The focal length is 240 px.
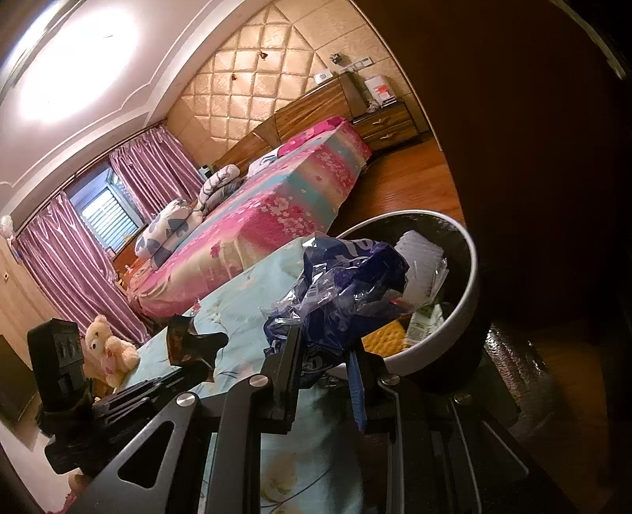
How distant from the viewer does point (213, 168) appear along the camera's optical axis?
8.913 ft

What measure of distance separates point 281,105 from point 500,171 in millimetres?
2449

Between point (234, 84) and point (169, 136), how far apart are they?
47.80 inches

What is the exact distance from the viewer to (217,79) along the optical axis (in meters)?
1.869

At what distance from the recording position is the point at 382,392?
0.236 ft

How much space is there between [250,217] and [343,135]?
48.23 inches

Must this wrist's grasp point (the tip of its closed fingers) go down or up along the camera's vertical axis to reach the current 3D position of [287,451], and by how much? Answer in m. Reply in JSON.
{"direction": "down", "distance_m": 0.107}

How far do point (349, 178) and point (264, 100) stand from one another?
60.83 inches

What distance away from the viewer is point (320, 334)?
0.331 ft

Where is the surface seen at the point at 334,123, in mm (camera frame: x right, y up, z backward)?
(103, 1222, -1710)

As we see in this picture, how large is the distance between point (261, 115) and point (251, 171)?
65.8 centimetres

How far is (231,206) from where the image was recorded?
123.7 cm

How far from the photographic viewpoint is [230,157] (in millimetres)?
2527

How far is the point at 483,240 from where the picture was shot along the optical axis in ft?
1.068

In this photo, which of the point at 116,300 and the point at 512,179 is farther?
the point at 116,300

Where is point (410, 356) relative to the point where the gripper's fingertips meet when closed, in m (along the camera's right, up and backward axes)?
(0.054, -0.014, -0.010)

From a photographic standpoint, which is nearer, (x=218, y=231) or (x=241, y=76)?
(x=218, y=231)

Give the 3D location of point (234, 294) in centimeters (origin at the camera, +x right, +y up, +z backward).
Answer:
(-15.4, -3.6, -41.4)

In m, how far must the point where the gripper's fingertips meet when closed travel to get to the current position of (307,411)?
0.094

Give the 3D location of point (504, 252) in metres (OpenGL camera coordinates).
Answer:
(0.300, 0.036, -0.318)

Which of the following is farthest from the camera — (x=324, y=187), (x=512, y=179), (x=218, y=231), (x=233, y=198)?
(x=233, y=198)

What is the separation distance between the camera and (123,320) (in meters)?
1.751

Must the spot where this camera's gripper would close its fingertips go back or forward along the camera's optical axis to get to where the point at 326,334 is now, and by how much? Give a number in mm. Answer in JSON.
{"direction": "back", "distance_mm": 29}

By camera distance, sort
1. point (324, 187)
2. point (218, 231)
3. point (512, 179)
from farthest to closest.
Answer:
point (324, 187) → point (218, 231) → point (512, 179)

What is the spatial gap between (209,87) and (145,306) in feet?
7.856

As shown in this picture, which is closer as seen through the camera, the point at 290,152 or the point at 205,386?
the point at 205,386

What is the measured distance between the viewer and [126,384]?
1.507ft
